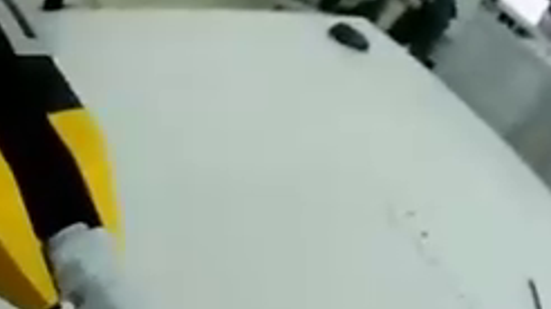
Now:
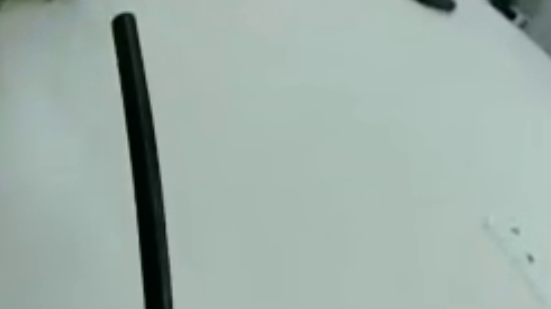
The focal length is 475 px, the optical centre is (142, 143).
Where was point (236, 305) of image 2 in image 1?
[194, 240]
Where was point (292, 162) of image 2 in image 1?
[230, 148]
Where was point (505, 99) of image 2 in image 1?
[407, 122]
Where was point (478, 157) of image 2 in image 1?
[380, 161]
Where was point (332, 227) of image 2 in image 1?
[262, 195]
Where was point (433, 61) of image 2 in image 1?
[345, 88]
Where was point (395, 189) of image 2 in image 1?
[310, 175]
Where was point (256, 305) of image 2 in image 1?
[208, 241]
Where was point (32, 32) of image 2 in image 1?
hidden
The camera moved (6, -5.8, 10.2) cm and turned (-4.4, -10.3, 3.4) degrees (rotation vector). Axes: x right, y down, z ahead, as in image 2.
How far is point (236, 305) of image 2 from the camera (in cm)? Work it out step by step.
Same point in image 1: (194, 240)
Lens distortion: too large to triangulate
Depth by eye ≈ 29.6 cm
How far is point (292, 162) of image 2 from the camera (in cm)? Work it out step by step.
Same point in image 1: (230, 148)
Lens distortion: small
With the camera's turn undone = (230, 148) rotated by (4.4, 10.3, -3.4) degrees = (322, 103)
Shift in y = 103 - 162 = -59 px
Pixels from centre = 103 - 143 = -40 px
Depth = (focal length * move down - pixels from centre * move ahead) / shift = (475 * (-5.8) - (-40) * 10.2) / (-59) = (-2755 - (-408)) / (-59) = -2347 / (-59) = 39.8 cm
